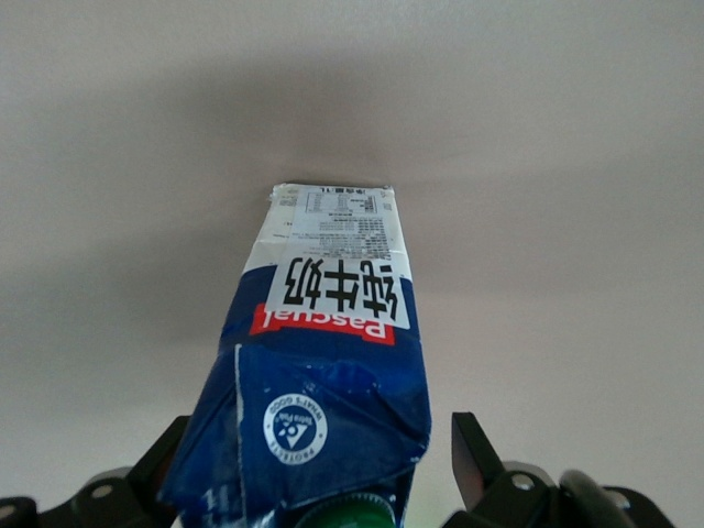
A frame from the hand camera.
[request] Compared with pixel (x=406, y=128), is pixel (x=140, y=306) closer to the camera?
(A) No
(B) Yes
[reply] (A) No
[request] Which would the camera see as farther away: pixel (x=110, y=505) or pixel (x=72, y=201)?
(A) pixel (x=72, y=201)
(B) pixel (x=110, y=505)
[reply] (A) pixel (x=72, y=201)
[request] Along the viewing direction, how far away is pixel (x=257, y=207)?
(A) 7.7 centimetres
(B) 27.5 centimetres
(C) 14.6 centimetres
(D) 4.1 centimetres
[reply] (B) 27.5 centimetres
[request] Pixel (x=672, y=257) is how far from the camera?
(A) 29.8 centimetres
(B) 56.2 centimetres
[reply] (A) 29.8 centimetres
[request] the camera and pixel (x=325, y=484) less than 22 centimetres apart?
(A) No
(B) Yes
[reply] (B) Yes
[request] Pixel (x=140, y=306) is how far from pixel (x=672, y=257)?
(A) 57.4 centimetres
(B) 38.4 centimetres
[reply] (B) 38.4 centimetres
